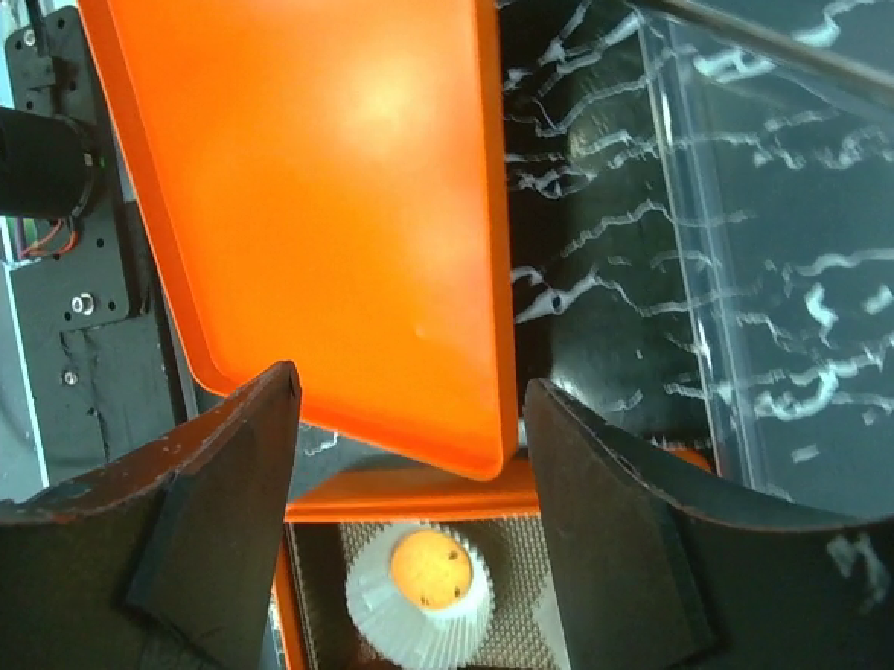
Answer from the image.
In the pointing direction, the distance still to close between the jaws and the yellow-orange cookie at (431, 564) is 1.4 cm.
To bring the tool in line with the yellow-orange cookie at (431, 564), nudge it right.
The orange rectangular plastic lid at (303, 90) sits 15.5 cm from the gripper's fingertips.
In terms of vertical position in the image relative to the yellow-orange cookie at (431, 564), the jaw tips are further up.
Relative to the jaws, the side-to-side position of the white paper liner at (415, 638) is 0.3 cm to the right.
